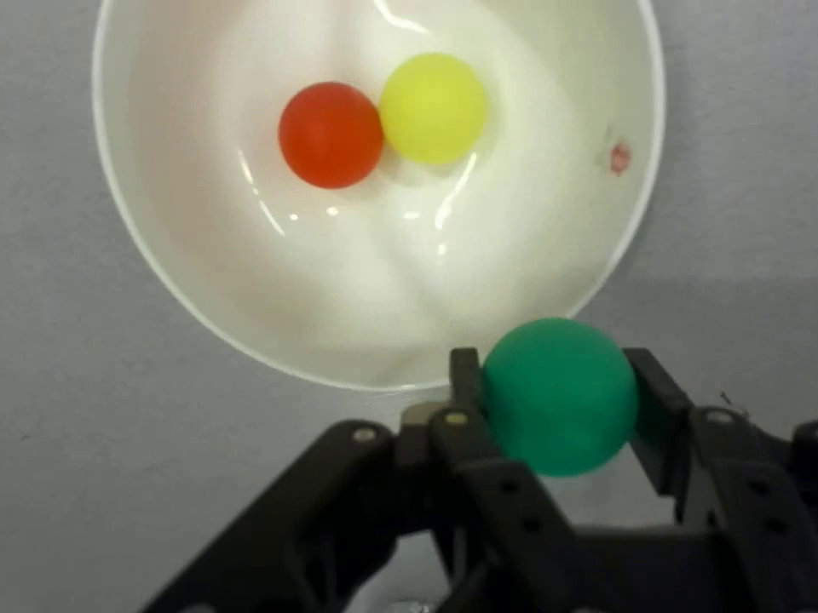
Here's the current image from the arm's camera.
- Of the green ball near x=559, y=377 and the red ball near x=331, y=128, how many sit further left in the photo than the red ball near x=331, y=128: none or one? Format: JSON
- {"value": "none"}
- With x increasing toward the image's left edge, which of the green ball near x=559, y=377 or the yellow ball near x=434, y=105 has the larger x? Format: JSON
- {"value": "the yellow ball"}
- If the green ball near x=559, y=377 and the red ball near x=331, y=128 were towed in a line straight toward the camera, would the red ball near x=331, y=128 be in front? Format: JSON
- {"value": "no"}
